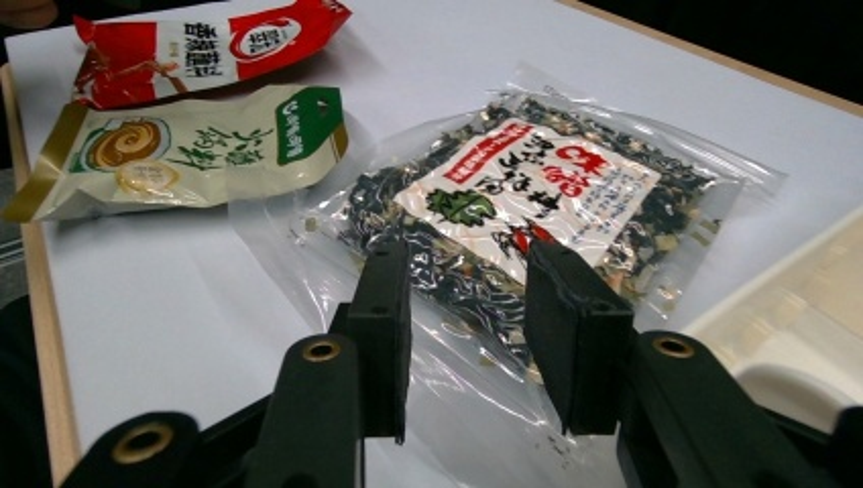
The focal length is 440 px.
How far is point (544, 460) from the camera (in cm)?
15.6
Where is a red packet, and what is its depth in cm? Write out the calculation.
Pixel: (153, 59)
Opposite edges: (81, 64), (325, 44)
Size in the image = sqrt((325 - 81)^2 + (64 - 44)^2) = 245 px
Physical size ≈ 17.3 cm
Depth = focal length * physical size / size in the image = 440 * 17.3 / 245 = 31.1 cm
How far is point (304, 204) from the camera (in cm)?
25.1
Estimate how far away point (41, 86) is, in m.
0.338
